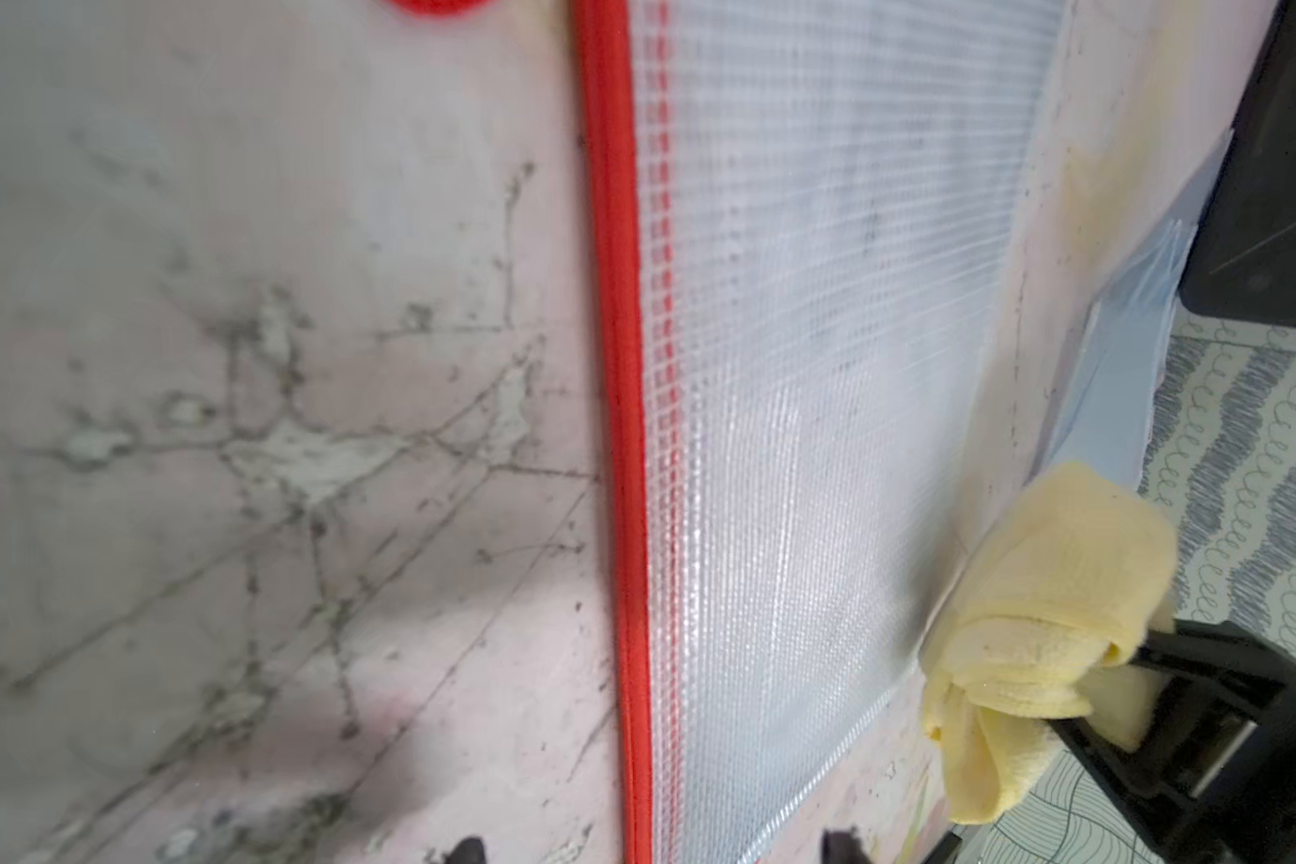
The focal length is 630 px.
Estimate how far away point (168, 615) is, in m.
0.067
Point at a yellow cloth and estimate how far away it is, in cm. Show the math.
Position in the image: (1046, 599)
Endpoints: (952, 821), (1140, 497)
Size in pixels = √((1140 - 952)² + (821 - 497)²) = 375 px
True size ≈ 12.4 cm
Distance from the camera = focal length · true size / size in pixels = 630 · 12.4 / 375 = 20.8 cm
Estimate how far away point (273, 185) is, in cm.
6.2
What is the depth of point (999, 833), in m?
0.664
